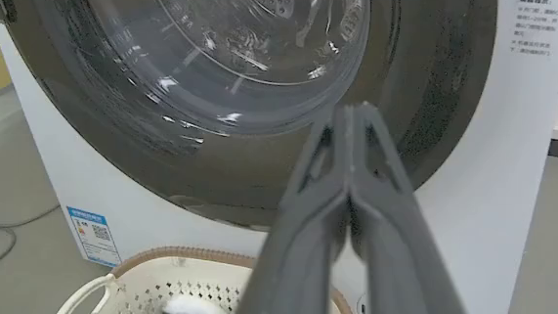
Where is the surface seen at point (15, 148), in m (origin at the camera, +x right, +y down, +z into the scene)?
(-0.594, -0.024, 1.161)

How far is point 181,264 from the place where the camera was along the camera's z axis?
2.091ft

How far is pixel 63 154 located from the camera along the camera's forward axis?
0.664 meters

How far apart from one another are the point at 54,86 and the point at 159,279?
0.880 ft

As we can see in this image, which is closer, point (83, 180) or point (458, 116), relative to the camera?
point (458, 116)

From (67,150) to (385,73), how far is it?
0.453m

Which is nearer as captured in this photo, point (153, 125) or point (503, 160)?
point (503, 160)

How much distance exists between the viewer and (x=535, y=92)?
1.186ft

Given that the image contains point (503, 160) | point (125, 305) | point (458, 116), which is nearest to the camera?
point (458, 116)

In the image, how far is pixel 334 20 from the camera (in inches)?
17.92

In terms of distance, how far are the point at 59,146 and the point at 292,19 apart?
36.7 cm

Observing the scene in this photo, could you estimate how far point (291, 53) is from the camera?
49.6 cm

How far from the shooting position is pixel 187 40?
537 mm

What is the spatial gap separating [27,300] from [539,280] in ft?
2.564

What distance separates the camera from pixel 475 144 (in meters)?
0.413

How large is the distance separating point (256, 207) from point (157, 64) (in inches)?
7.63

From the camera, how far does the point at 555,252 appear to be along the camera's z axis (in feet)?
2.475

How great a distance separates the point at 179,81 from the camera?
1.798ft

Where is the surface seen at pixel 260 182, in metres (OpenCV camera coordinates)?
(-0.018, 0.026, 0.508)

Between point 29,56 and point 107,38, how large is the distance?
8.5 centimetres

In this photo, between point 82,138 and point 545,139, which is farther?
point 82,138

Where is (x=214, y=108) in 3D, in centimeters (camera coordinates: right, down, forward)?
(-7.0, -5.4, 53.7)

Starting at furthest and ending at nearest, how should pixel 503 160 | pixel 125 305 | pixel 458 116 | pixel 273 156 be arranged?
pixel 125 305 → pixel 273 156 → pixel 503 160 → pixel 458 116
